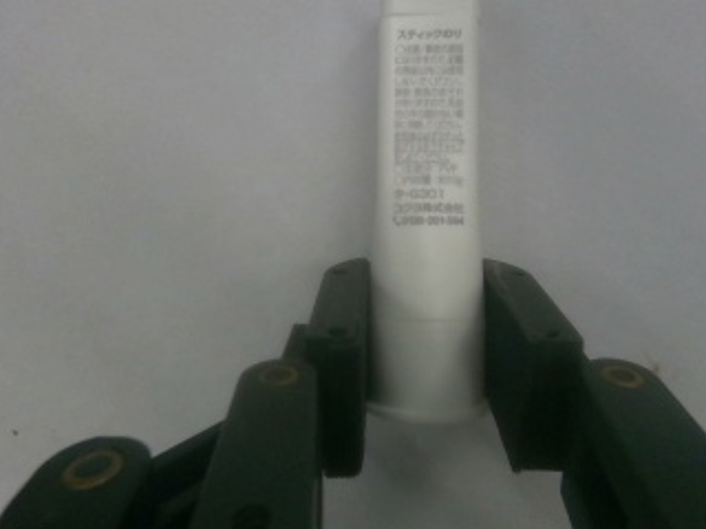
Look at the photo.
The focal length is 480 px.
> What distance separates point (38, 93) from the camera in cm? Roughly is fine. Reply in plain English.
It's about 12 centimetres away.
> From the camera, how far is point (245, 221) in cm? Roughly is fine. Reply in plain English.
Close to 11 centimetres.
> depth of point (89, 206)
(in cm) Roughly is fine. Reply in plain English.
About 12 centimetres from the camera.
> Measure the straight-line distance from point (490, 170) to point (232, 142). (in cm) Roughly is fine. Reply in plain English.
6 centimetres or so.
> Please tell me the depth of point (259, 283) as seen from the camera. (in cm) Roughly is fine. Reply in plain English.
It's roughly 11 centimetres from the lens.
